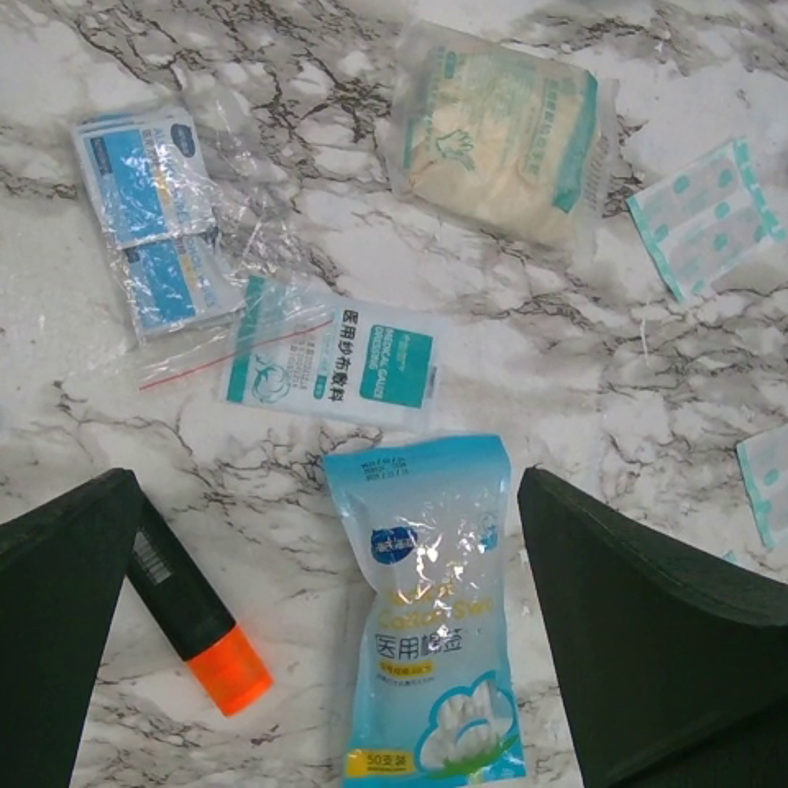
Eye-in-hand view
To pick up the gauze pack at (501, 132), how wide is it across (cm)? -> 11.5 cm
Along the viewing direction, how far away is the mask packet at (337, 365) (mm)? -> 306 mm
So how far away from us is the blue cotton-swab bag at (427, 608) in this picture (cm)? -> 28.7 cm
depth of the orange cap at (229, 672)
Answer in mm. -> 278 mm
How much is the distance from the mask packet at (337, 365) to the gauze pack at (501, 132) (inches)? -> 5.4 in
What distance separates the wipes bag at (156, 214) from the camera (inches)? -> 10.8 in
